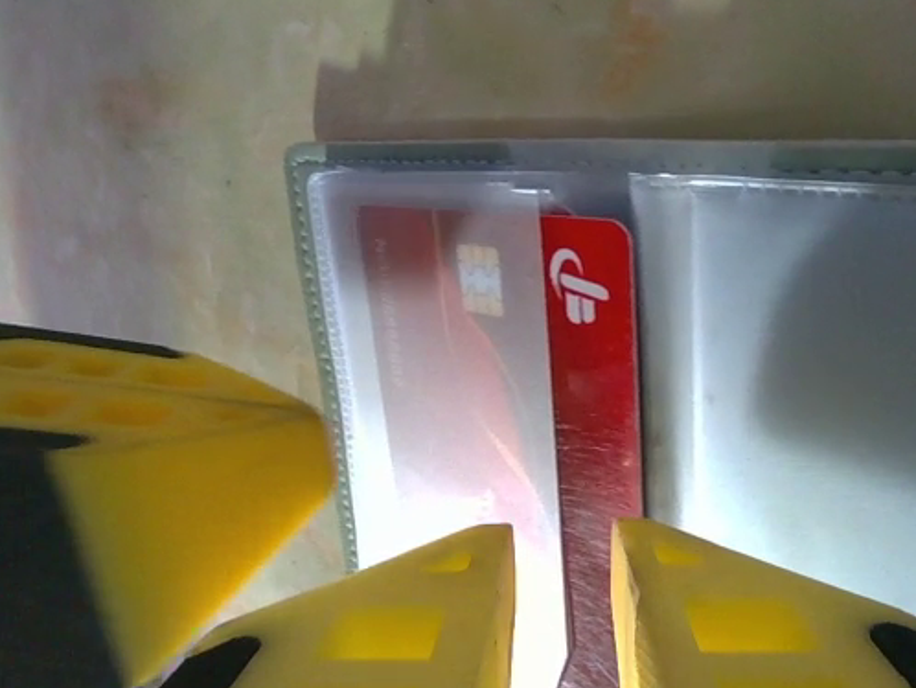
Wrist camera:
> Does the ray from the fingers go within 2.2 centimeters of the red credit card seen at (587, 254)? (yes/no)
No.
> Along the approach direction, how far is the red credit card seen at (587, 254) past the fingertips?
2.1 centimeters from the fingertips.
